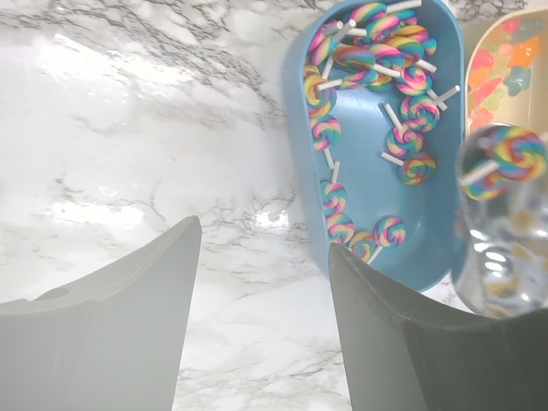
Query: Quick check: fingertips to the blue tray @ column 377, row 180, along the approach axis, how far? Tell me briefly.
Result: Estimated 0.093 m.
